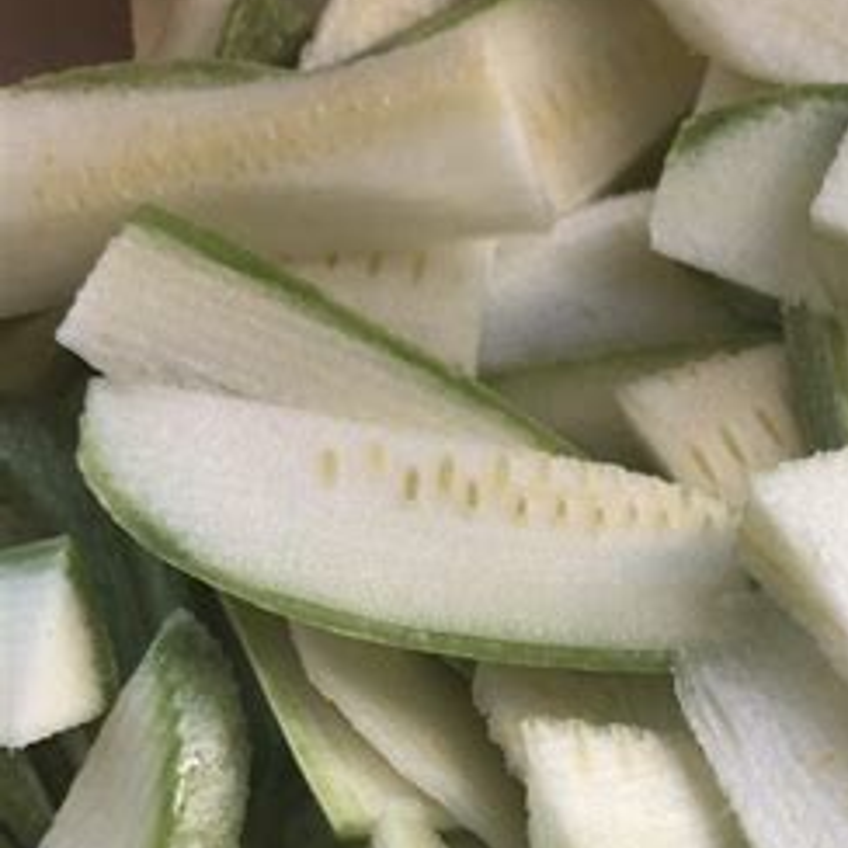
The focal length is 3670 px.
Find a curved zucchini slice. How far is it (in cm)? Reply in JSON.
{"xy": [415, 523], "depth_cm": 37.7}
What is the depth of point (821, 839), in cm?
36.5
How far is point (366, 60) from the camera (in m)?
0.395
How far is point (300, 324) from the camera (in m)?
0.386
